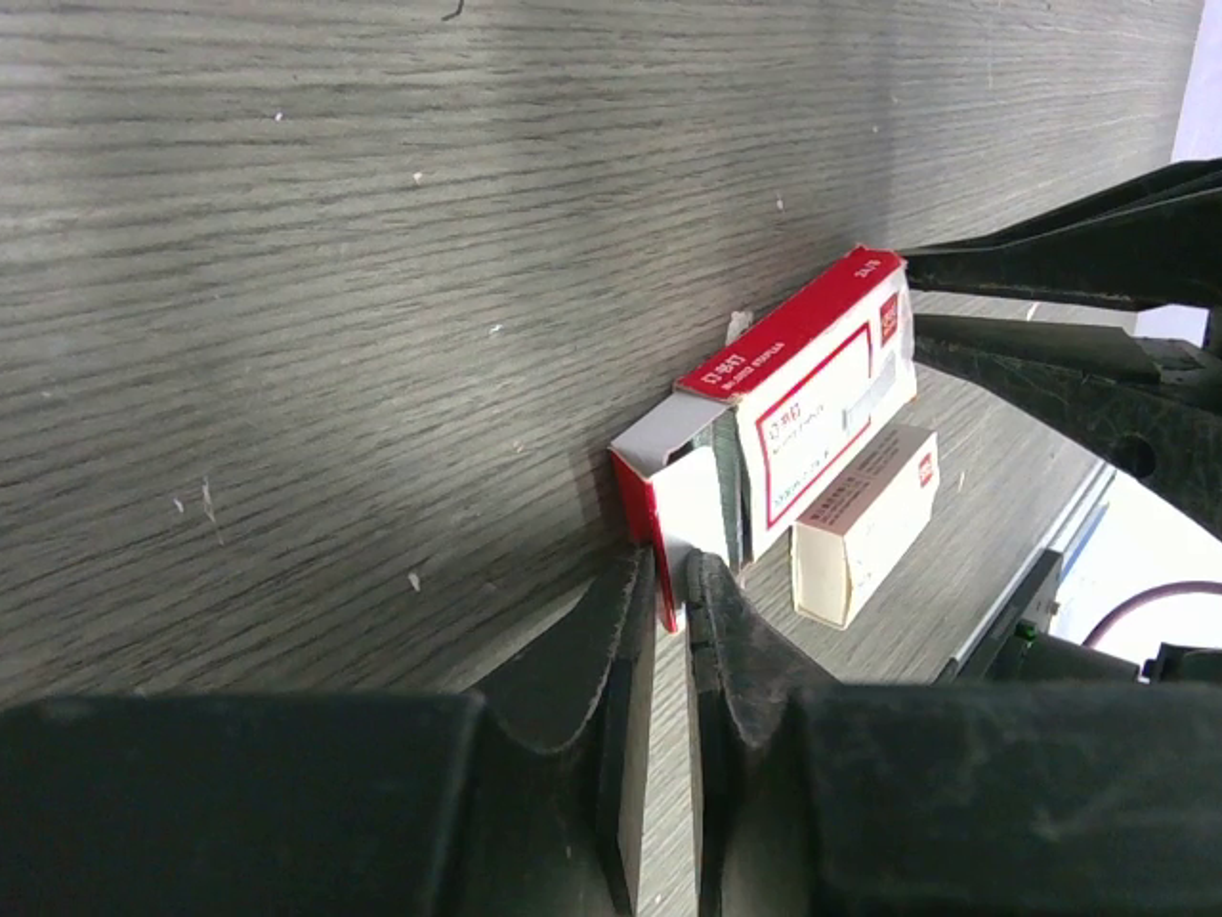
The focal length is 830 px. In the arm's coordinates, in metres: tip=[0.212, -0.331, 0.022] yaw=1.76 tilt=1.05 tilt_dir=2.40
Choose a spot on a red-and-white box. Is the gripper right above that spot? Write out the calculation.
Red-and-white box: pixel (728, 459)
Where the gripper would land: (627, 551)
Gap right in the image ≈ 0.012 m
Gap up in the image ≈ 0.018 m
Image right, in the arm's axes = (cos(yaw), sin(yaw)) = (cos(1.76), sin(1.76)) = (-0.188, 0.982)
Image up, in the arm's axes = (-sin(yaw), cos(yaw)) = (-0.982, -0.188)
Move = gap right × image right + gap up × image up = 0.012 × (-0.188, 0.982) + 0.018 × (-0.982, -0.188) = (-0.020, 0.008) m
Goal = tip + move = (0.212, -0.331) + (-0.020, 0.008) = (0.192, -0.323) m
Distance to move = √((-0.020)² + 0.008²) = 0.022 m
Lined up (within 0.02 m)? 0.022 ≥ 0.02, so no
